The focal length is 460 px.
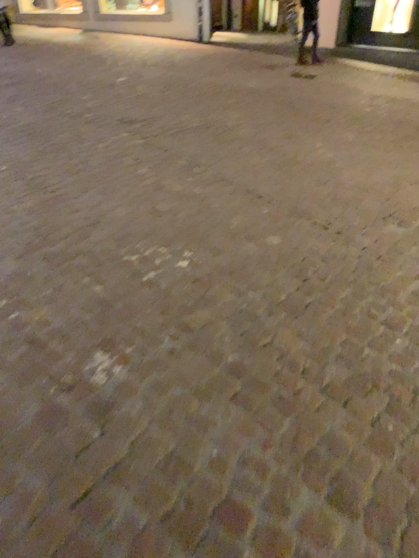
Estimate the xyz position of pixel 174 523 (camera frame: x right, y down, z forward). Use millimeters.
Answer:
(-93, 681, 1253)

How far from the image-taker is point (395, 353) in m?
2.02

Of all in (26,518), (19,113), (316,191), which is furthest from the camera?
(19,113)

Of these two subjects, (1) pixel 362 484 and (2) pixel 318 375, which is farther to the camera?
(2) pixel 318 375

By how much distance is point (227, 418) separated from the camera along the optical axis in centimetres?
159

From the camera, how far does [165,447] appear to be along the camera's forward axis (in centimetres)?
147

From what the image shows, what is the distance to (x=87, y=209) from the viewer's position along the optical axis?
9.80 ft

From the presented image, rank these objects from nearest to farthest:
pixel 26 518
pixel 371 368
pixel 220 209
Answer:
pixel 26 518 → pixel 371 368 → pixel 220 209

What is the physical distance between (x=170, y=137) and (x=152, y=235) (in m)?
2.16

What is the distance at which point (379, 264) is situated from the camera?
2760 mm

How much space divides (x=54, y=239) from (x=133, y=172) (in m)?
1.26

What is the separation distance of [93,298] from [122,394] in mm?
630

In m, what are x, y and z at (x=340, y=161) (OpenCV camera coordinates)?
(1.30, -1.10, 4.54)

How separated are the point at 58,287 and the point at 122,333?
18.2 inches

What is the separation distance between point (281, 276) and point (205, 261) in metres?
0.43

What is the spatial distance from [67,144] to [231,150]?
1510mm

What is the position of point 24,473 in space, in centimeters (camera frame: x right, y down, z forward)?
(-54, 59, 135)

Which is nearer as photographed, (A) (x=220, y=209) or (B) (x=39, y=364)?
(B) (x=39, y=364)

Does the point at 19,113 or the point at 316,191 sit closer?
the point at 316,191

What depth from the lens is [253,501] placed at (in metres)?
1.33

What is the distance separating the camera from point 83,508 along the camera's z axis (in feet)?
4.17

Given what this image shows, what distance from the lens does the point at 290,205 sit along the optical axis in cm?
343

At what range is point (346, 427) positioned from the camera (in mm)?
1614
